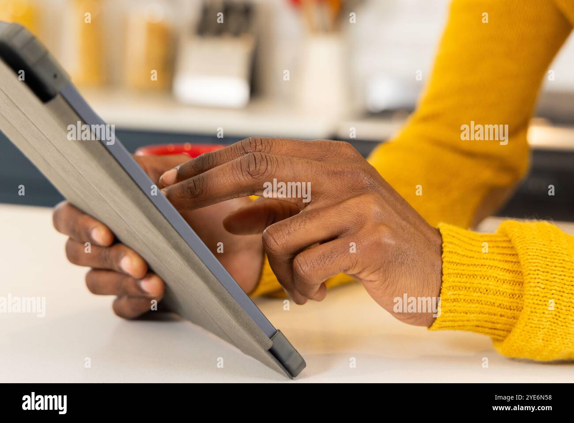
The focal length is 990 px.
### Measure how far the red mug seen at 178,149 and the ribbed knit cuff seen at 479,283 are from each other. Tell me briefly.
Estimated: 29.5 cm.

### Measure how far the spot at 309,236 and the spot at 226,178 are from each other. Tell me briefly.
Estimated: 6.2 cm.

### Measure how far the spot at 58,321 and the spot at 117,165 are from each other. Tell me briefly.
Estimated: 20.6 cm.

